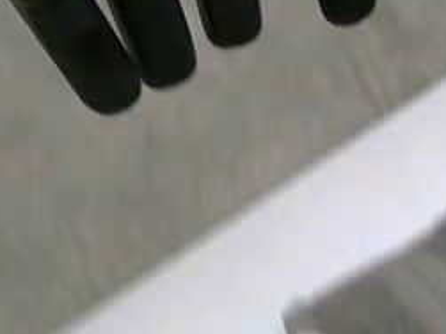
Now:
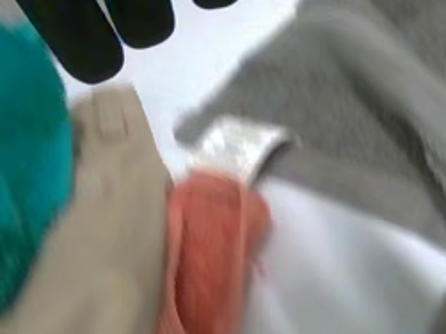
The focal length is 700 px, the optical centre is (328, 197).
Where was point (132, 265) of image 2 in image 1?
out of view
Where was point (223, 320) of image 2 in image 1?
out of view
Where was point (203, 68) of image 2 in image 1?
out of view
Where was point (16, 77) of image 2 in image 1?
out of view
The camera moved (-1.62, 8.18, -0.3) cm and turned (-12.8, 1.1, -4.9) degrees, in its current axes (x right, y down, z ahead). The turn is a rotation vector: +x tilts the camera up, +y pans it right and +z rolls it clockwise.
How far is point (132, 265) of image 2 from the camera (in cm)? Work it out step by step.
Match in image 1: out of view, so can't triangulate
Estimated depth ≈ 26.9 cm
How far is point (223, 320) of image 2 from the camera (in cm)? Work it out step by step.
Match in image 1: out of view, so can't triangulate
Estimated depth ≈ 26.4 cm
